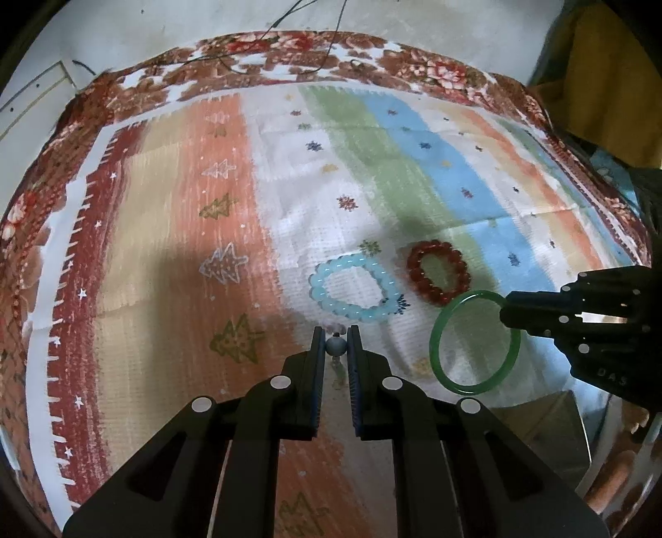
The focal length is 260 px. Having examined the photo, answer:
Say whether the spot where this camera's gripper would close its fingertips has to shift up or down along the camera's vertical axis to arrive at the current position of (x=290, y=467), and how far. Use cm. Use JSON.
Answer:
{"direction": "down", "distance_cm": 9.2}

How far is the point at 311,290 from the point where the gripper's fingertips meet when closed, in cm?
7.8

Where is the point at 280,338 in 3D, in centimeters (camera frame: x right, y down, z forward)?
(-4.0, 4.8, 18.0)

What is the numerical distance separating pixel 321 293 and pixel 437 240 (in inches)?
5.56

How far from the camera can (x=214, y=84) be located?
39.4 cm

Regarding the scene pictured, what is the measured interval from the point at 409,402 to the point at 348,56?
84.7 centimetres

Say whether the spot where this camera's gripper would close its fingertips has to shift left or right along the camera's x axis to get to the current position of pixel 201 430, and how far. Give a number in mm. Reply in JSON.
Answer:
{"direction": "left", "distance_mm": 35}

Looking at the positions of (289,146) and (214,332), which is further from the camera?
(289,146)

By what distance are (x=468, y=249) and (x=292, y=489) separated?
0.924 ft

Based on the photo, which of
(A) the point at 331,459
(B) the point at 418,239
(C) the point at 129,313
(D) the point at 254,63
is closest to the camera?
(A) the point at 331,459

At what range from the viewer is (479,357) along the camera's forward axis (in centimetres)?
19.6

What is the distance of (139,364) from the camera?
0.145 m

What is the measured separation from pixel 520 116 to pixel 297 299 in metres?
1.183

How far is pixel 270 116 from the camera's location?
33.8 cm

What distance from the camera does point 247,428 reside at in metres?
0.053

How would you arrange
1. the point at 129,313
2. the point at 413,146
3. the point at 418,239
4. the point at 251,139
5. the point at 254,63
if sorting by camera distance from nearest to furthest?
the point at 129,313, the point at 418,239, the point at 251,139, the point at 413,146, the point at 254,63

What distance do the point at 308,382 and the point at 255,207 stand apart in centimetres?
20.1

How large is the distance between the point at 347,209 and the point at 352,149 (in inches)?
4.71

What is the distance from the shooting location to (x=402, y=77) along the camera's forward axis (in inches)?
23.01

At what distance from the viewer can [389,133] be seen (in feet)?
1.188

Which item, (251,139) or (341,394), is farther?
(251,139)

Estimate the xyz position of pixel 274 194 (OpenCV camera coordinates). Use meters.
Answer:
(-0.063, -0.082, 0.250)

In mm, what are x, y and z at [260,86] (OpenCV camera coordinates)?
(-152, -380, 399)

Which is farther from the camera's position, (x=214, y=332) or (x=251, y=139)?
(x=251, y=139)

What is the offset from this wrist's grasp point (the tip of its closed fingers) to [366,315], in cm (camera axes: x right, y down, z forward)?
(2.5, -0.1, 7.0)

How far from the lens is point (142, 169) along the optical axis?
24.7 centimetres

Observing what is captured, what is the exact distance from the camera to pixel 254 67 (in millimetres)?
453
